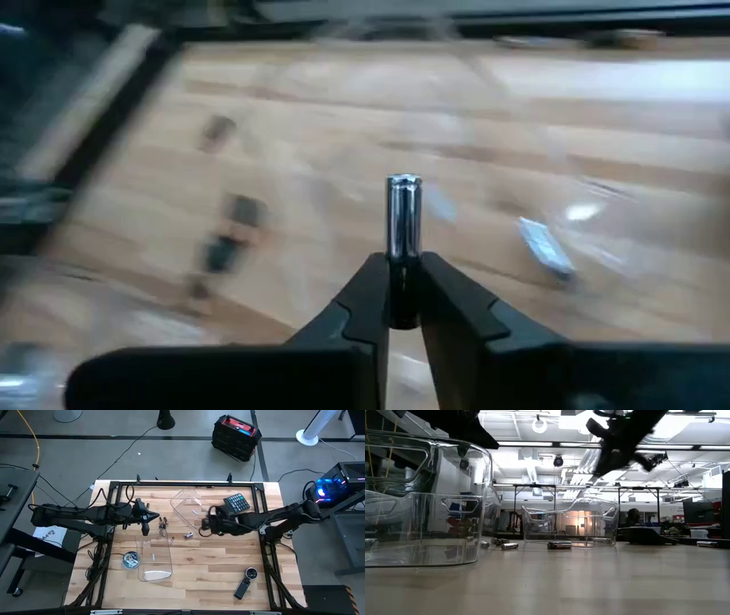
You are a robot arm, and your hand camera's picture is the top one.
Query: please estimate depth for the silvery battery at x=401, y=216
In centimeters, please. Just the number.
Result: 9.9
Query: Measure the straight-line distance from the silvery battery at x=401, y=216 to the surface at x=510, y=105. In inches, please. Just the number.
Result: 10.7
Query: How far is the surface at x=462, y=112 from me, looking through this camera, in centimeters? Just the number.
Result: 34.5
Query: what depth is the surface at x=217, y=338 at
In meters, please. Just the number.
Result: 0.325
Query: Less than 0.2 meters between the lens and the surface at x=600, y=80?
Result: No.
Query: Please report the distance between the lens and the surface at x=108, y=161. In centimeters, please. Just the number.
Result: 52.9
